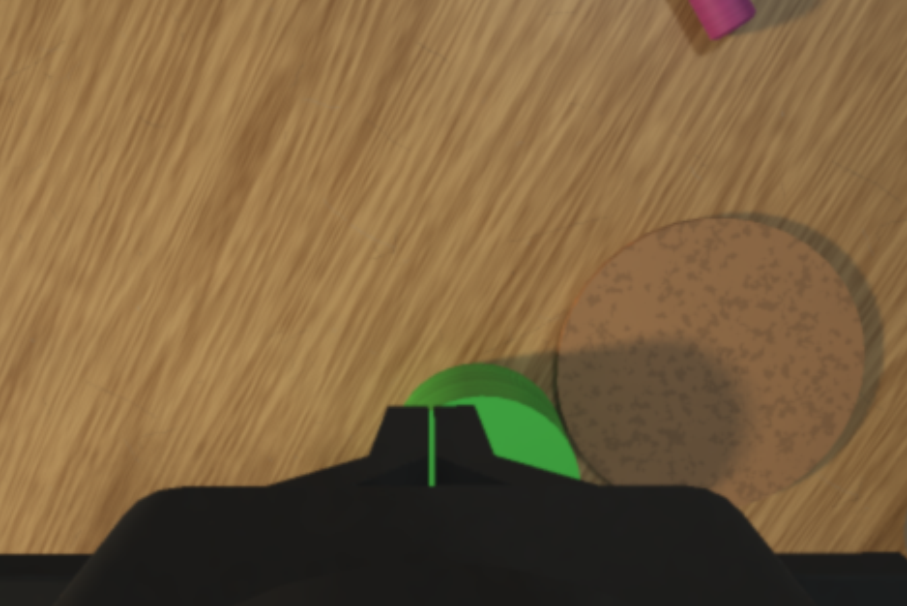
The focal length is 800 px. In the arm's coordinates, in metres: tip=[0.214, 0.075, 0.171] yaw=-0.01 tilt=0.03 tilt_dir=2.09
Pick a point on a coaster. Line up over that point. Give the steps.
Coaster: pixel (710, 359)
Where the gripper would land: (435, 334)
Offset right in the image ≈ 0.082 m
Offset up in the image ≈ -0.007 m
Image right, in the arm's axes = (cos(yaw), sin(yaw)) = (cos(-0.01), sin(-0.01)) = (1.000, -0.010)
Image up, in the arm's axes = (-sin(yaw), cos(yaw)) = (0.010, 1.000)
Move = offset right × image right + offset up × image up = 0.082 × (1.000, -0.010) + (-0.007) × (0.010, 1.000) = (0.082, -0.008) m
Goal = tip + move = (0.214, 0.075) + (0.082, -0.008) = (0.296, 0.067) m
Length of the move = √(0.082² + (-0.008)²) = 0.082 m
Lined up already (within 0.02 m)? 0.082 ≥ 0.02, so no
